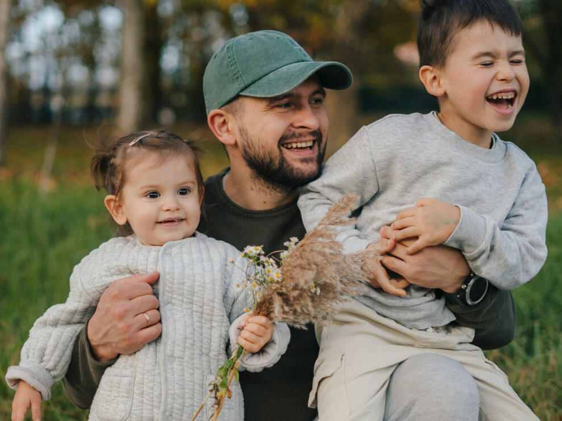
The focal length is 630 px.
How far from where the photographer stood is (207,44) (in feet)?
70.2

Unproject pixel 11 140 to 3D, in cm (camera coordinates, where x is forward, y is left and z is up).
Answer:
(1617, 715, 185)

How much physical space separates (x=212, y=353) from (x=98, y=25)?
850 inches

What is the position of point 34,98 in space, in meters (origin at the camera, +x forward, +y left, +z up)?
(29.53, 11.87, 5.44)

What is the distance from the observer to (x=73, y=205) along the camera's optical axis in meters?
6.20

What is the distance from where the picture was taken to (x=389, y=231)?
6.88 feet

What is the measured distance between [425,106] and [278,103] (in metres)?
32.6

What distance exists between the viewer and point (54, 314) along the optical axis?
2136 millimetres

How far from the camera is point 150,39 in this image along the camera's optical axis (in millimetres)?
20872

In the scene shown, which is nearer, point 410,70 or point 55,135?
point 55,135

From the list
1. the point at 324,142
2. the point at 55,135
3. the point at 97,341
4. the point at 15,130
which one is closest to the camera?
the point at 97,341

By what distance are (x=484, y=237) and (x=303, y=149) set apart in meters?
0.77

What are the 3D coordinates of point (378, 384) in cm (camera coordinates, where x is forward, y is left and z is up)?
(208, -31, -56)

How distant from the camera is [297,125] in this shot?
2.40 metres

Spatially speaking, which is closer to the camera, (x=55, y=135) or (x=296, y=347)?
(x=296, y=347)

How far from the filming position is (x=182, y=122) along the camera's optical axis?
84.1 feet

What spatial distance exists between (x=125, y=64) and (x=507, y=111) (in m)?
9.50

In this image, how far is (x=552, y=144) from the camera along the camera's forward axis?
1450 centimetres

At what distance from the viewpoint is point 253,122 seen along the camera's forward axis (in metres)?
2.44

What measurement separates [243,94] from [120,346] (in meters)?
1.06

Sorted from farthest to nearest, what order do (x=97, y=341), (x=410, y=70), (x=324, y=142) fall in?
(x=410, y=70) > (x=324, y=142) > (x=97, y=341)

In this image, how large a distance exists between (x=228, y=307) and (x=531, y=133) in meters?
17.1

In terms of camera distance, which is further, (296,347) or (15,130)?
(15,130)
